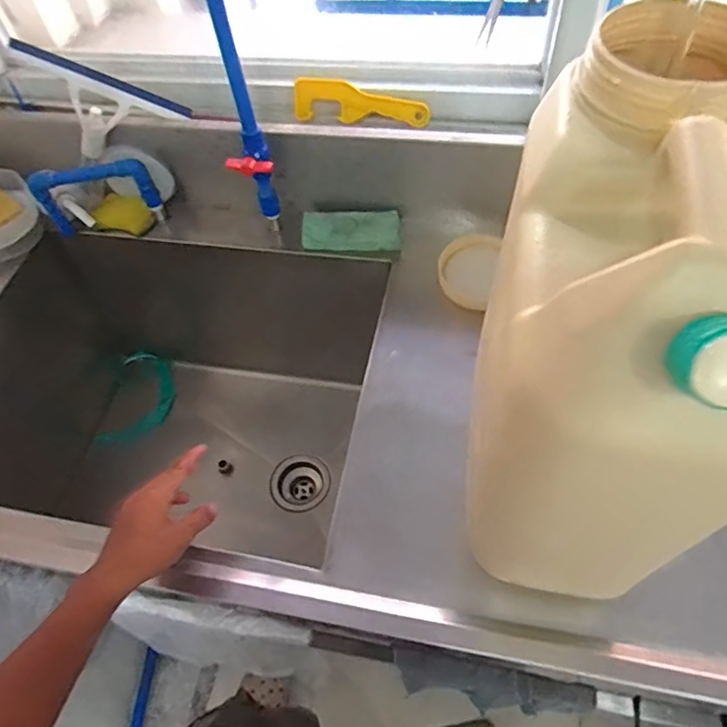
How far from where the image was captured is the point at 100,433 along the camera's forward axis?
1130 millimetres

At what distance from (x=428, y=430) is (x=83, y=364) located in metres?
0.816

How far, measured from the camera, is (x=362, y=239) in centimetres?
85.5

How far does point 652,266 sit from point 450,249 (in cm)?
57.9

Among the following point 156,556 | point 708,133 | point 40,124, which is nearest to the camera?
point 708,133

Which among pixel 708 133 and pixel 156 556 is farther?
pixel 156 556

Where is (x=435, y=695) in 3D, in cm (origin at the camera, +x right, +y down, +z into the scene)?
(16.6, 76.8, 128.9)

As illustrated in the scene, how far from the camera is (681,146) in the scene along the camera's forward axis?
0.308 metres

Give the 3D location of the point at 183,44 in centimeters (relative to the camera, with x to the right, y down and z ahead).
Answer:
(-39.2, -69.8, 122.0)

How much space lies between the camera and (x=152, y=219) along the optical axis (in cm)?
92.7

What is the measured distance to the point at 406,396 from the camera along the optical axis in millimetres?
729

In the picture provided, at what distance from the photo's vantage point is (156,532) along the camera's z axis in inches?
20.48

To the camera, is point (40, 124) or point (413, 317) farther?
point (40, 124)

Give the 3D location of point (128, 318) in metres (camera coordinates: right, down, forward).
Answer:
(-0.494, -0.094, 1.170)

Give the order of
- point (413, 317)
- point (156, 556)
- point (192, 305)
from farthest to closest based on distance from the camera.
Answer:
point (192, 305) → point (413, 317) → point (156, 556)

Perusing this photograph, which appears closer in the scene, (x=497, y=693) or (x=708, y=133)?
(x=708, y=133)

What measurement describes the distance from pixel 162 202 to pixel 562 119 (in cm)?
71.5

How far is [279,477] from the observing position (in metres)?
1.094

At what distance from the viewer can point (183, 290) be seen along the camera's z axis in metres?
1.174

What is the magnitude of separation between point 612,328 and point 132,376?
112.9cm

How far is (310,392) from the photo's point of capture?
117.3 cm

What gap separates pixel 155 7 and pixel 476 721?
1.687 meters

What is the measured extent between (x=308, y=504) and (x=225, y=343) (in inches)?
15.78
